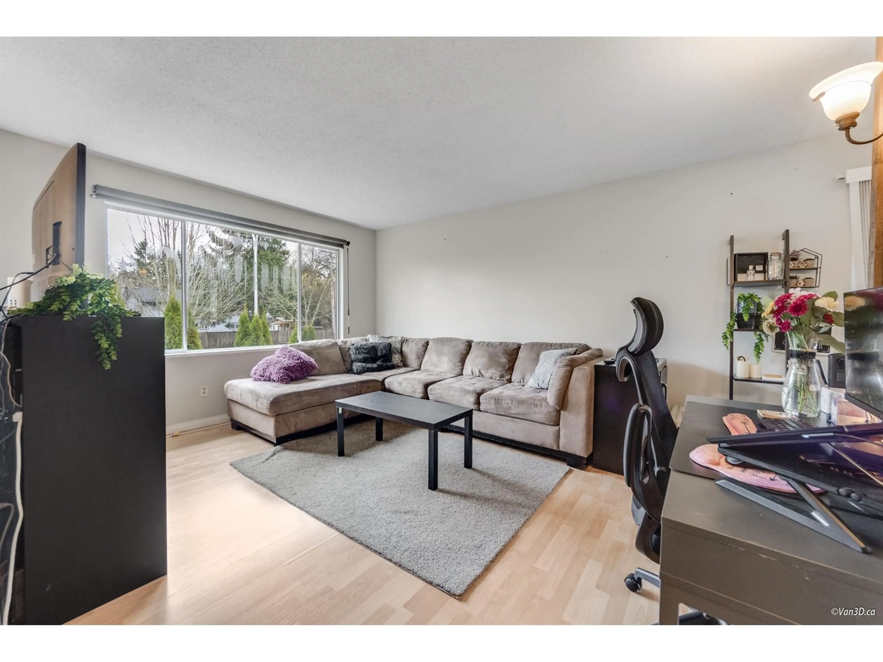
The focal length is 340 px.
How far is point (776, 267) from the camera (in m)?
2.580
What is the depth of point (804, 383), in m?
1.311
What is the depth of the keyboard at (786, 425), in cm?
120.8
